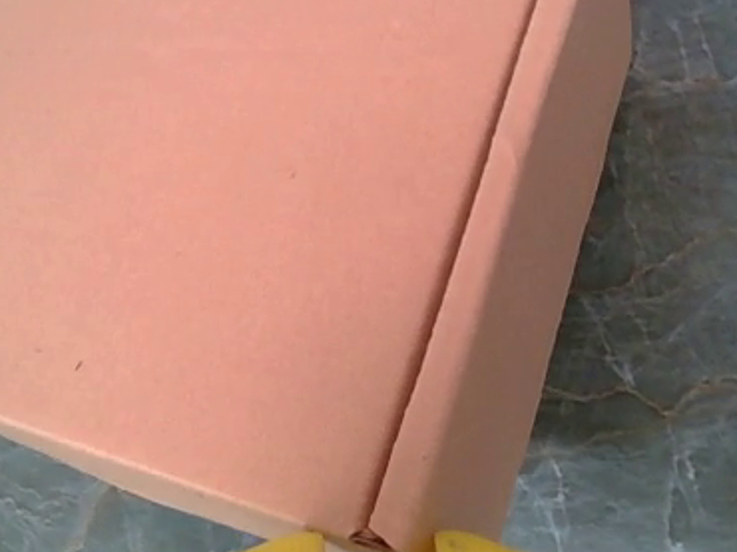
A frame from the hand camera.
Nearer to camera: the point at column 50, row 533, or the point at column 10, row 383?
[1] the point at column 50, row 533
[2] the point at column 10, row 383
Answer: 2
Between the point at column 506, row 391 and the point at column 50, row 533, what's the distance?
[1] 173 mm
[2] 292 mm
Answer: 1
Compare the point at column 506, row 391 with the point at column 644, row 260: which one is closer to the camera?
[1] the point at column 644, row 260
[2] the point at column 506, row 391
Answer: 2
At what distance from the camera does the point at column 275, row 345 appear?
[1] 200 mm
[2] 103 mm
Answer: 2
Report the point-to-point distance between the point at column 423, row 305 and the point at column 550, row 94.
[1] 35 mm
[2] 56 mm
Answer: 1
